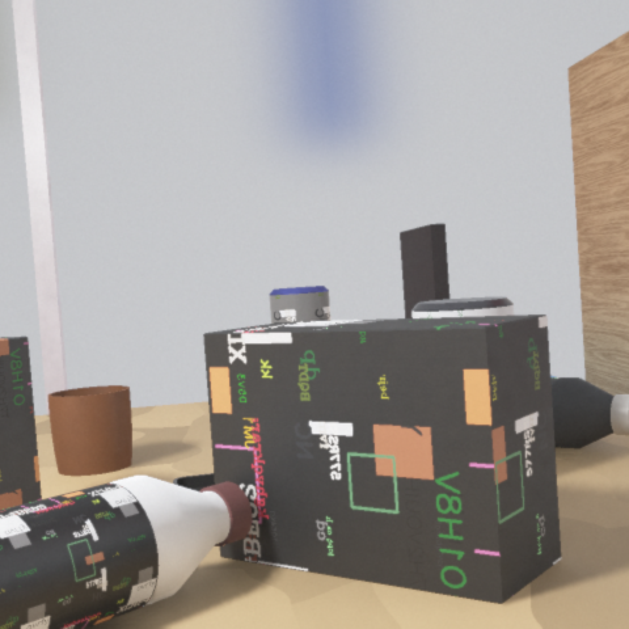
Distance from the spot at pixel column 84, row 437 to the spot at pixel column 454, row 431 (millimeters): 408 millimeters
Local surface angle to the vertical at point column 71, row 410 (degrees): 1°
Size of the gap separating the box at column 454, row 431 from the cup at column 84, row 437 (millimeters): 242 millimeters
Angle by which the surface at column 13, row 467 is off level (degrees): 90°
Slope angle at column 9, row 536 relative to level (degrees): 37°
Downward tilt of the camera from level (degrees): 3°
